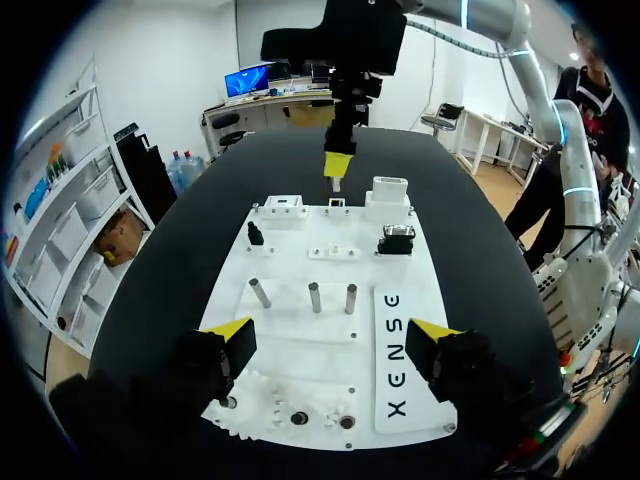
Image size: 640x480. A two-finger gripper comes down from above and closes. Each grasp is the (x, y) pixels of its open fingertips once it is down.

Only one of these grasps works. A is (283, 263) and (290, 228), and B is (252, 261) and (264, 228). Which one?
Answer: B

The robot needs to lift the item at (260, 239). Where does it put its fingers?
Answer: [[238, 249], [278, 236]]

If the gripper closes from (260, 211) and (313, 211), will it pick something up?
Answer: Yes

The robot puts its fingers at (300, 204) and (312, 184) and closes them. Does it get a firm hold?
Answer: No

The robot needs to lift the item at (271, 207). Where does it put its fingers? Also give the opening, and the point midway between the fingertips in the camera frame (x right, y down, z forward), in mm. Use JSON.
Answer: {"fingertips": [[256, 212], [314, 211]], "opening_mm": 89, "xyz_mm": [-67, -48, 302]}

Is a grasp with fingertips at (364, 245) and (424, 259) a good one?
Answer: Yes

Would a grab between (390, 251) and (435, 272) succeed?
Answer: No

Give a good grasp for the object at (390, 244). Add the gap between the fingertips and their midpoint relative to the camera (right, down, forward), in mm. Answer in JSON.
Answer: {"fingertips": [[363, 260], [421, 240]], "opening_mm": 81, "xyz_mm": [74, 6, 231]}

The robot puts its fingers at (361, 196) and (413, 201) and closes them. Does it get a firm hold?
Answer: Yes

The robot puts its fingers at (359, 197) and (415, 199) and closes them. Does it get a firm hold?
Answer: Yes

